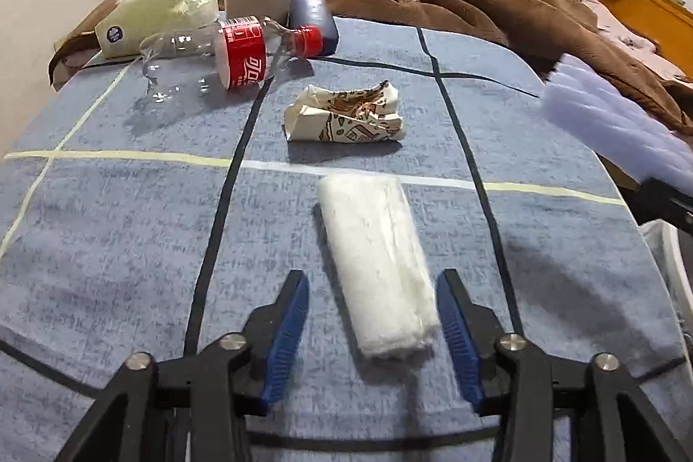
If the white tissue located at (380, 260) and the plastic bottle located at (235, 48) were swept rightward together in the camera's view, which of the plastic bottle located at (235, 48) or the white tissue would be at the back, liable to be bumped from behind?
Answer:
The plastic bottle
Suppose one were moved onto the camera's line of sight to the other, both keeping their distances. Which of the white tissue or the plastic bottle located at (235, 48) would do the blocking?
Answer:
The white tissue
Which side of the frame, left or right, holds the plastic bottle located at (235, 48)?
Answer:
Left
Cropping in from just one edge, from which edge, bottom or top, would the plastic bottle located at (235, 48) survive longer than the white tissue?
Answer:
Bottom
Would an on-camera flash light the plastic bottle located at (235, 48) more strongly than the white tissue?
Answer:
No
